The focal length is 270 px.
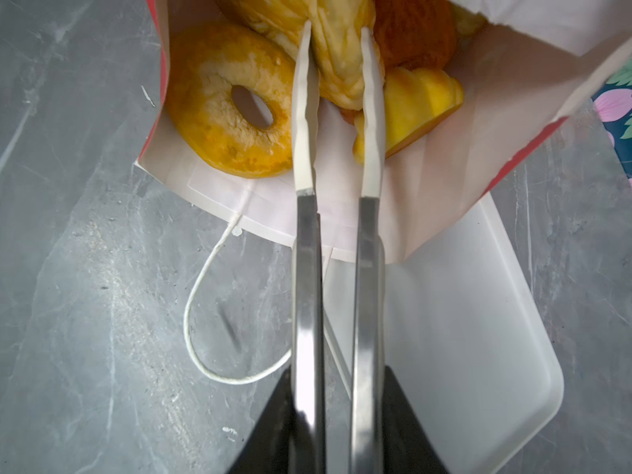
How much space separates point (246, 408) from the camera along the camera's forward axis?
0.220 m

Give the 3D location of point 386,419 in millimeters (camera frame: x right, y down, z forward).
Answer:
(20, 48, 75)

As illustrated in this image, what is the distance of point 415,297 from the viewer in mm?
257

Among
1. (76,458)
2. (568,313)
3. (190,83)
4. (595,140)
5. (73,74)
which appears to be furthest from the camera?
(595,140)

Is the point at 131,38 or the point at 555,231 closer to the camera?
the point at 131,38

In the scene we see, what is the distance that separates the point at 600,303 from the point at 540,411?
161mm

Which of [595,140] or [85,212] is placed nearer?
[85,212]

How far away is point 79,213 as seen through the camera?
21.1 cm

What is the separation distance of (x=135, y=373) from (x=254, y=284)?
101 mm

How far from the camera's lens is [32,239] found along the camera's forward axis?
204mm

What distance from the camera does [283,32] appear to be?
0.507 ft

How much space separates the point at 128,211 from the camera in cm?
21.8

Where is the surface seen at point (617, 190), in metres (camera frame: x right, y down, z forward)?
(0.424, -0.062, 0.342)

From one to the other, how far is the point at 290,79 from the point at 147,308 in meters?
0.188

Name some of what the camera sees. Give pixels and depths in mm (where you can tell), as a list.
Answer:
- pale golden pastry [341, 62]: 126 mm
- ring cake [221, 103]
- yellow ridged pastry [422, 97]: 156 mm
- white tray [472, 348]: 264 mm
- orange-brown bun [414, 32]
- white cord handle [187, 313]

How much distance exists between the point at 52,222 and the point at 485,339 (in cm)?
38.7

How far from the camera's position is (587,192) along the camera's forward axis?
0.330 m

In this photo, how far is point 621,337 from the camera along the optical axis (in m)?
0.316
